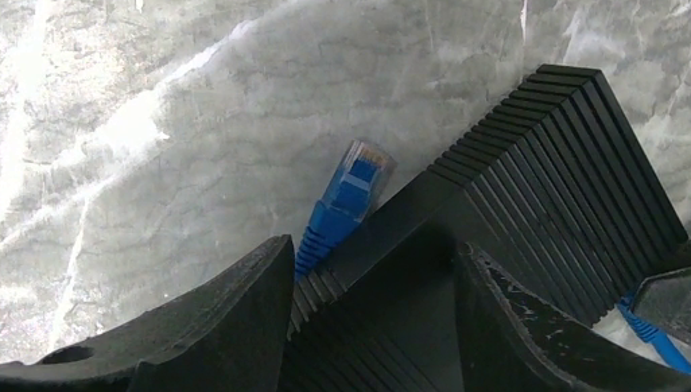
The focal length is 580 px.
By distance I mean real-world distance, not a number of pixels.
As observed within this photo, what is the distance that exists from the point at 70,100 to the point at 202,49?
1.41 inches

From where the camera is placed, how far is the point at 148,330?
89 millimetres

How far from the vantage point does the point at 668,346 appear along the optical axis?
0.684ft

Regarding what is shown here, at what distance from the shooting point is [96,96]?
15.6 centimetres

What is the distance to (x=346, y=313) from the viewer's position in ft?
0.481

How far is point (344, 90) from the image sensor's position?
0.168 metres

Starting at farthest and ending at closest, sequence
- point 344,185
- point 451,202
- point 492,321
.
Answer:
1. point 344,185
2. point 451,202
3. point 492,321

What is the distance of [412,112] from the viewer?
0.174 meters

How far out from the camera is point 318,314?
145 mm

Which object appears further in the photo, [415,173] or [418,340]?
[415,173]

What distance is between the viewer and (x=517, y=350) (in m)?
0.077

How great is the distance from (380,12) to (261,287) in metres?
0.090

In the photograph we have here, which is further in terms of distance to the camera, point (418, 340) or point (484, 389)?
point (418, 340)

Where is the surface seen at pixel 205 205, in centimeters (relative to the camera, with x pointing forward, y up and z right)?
(16.7, -0.3, -3.9)

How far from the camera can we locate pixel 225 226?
0.556ft

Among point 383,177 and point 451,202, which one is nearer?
point 451,202

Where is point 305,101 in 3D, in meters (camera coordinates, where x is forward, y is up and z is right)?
(0.167, 0.027, -0.011)

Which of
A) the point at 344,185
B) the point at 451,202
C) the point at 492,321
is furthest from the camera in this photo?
the point at 344,185

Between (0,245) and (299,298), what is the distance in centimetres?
7.9

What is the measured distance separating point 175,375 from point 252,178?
9.9 cm

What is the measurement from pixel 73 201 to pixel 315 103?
7.0cm

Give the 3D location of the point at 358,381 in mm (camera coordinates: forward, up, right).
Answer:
(151, -48, 4)

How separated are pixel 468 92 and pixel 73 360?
0.440ft
